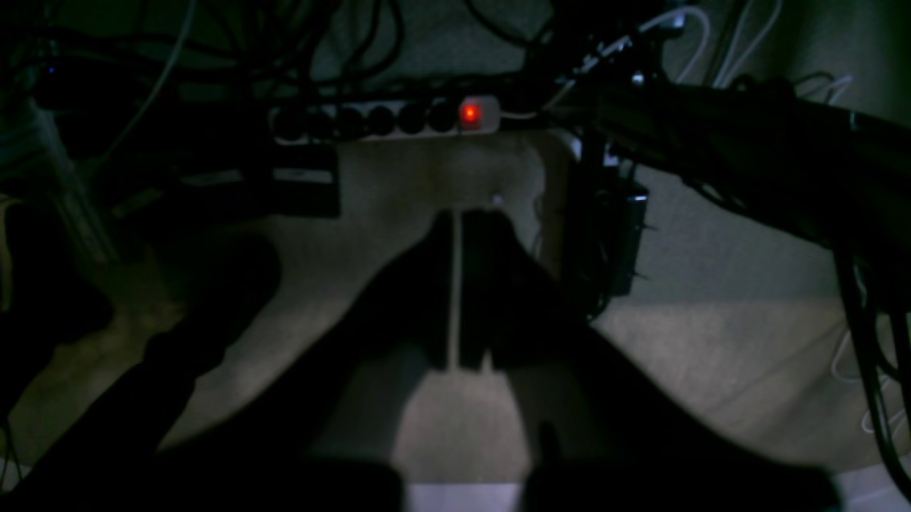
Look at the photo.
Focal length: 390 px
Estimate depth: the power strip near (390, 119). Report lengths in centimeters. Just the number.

50.5

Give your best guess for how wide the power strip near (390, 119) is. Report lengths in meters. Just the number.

0.049

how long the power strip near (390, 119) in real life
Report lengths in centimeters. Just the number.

30.2

